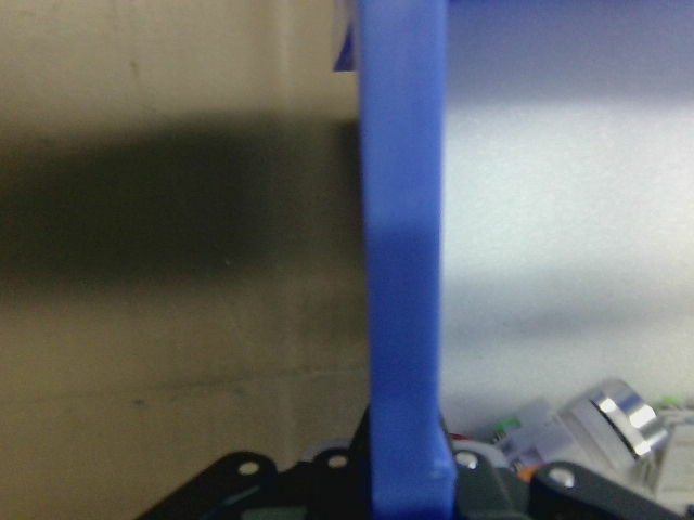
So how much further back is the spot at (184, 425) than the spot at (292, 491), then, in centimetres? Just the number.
19.9
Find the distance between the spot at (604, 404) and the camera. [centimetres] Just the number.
20.1
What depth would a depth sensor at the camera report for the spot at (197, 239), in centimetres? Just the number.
27.7
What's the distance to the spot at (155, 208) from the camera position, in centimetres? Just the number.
26.9
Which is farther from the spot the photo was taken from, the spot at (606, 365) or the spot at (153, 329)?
spot at (153, 329)
